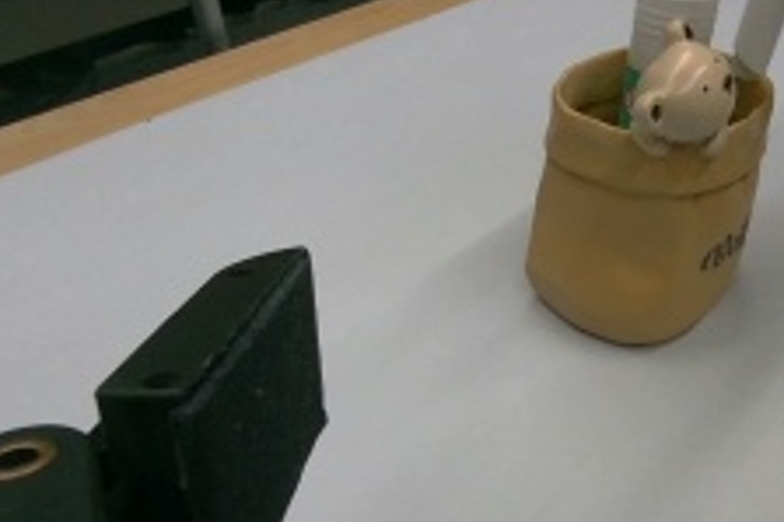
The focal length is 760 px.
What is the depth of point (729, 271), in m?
0.27
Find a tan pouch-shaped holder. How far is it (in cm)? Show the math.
Position in the image: (642, 215)
Edge pixels: (540, 181), (746, 221)
Apparent span = √((746 - 540)² + (221 - 181)²) = 210 px
Real span ≈ 6.9 cm
Depth = focal length · real span / apparent span = 760 · 6.9 / 210 = 25.0 cm
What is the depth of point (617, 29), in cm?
49.2
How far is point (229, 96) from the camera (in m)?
0.42
